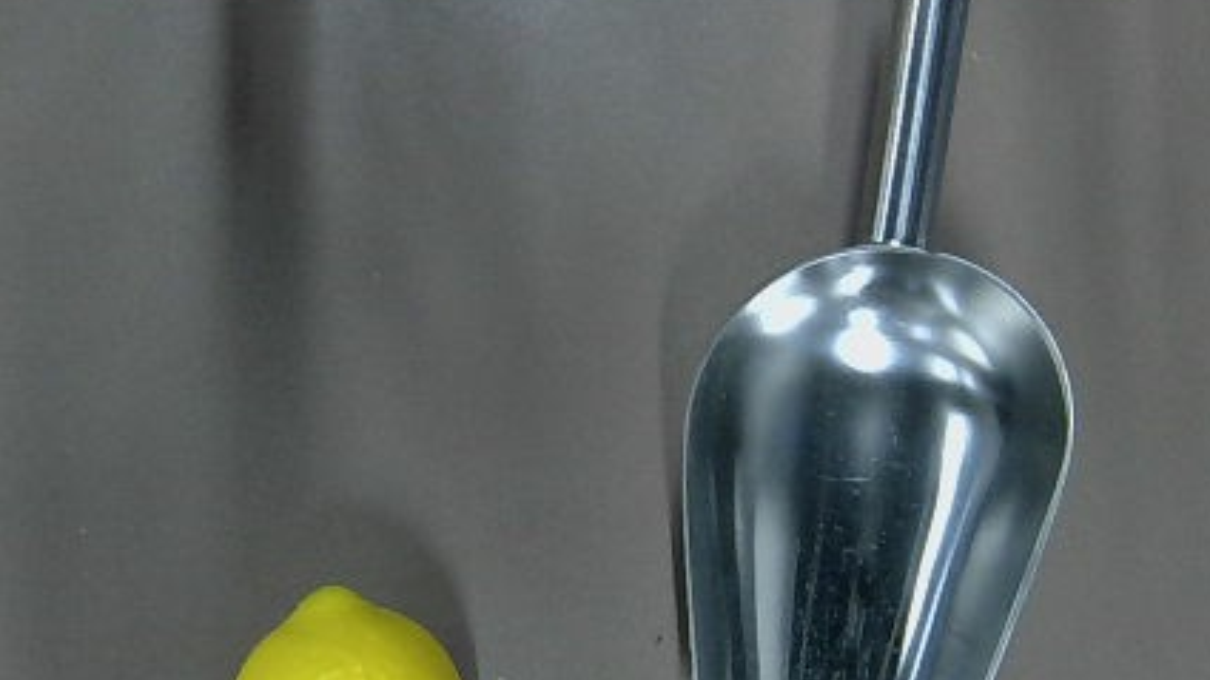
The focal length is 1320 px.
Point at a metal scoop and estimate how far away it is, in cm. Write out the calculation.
Pixel: (881, 413)
Edge pixels: (761, 290), (1069, 393)
Apparent span = √((1069 - 761)² + (393 - 290)²) = 325 px
Actual span ≈ 8.1 cm
Depth = focal length × actual span / apparent span = 1320 × 8.1 / 325 = 32.9 cm
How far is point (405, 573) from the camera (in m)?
0.372
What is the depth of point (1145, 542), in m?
0.367
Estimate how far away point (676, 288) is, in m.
0.375
